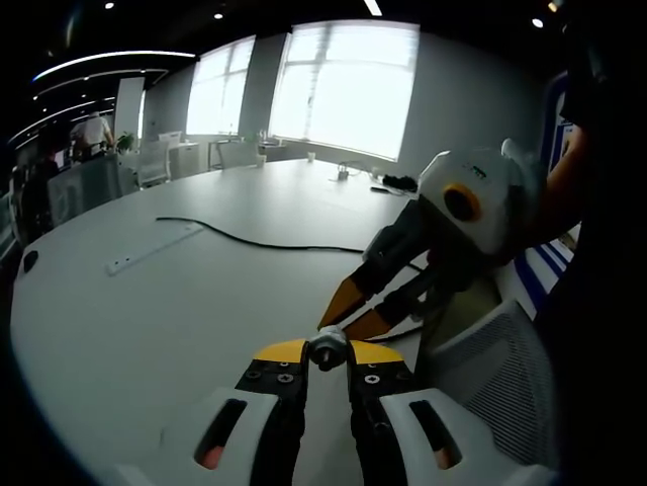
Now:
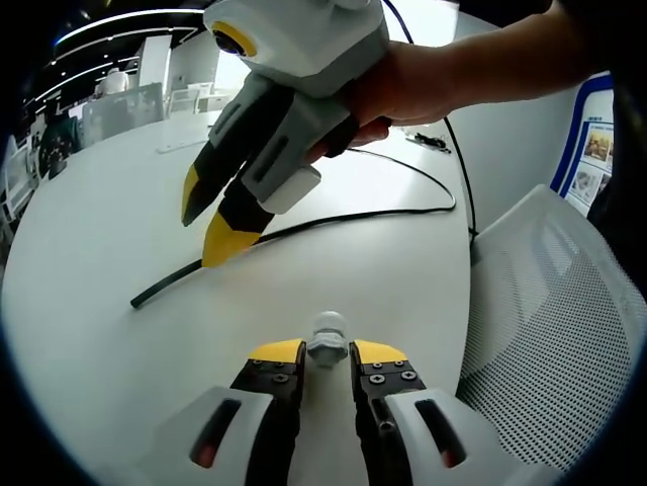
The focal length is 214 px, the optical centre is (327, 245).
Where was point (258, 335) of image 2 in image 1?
out of view
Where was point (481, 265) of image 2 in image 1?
hidden
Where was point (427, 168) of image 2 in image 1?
hidden
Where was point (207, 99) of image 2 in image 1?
[177, 149]
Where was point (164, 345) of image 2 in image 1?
out of view
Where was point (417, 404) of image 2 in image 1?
on the gripper
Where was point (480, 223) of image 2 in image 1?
hidden
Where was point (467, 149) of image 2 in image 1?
hidden
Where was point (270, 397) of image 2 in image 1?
on the gripper
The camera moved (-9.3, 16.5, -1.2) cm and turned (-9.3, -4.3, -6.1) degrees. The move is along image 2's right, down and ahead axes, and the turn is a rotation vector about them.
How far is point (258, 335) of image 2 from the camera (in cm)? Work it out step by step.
Match in image 1: out of view, so can't triangulate
Estimated depth ≈ 12.6 cm
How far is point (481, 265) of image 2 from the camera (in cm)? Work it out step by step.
Match in image 1: hidden, so can't triangulate
Estimated depth ≈ 27.3 cm
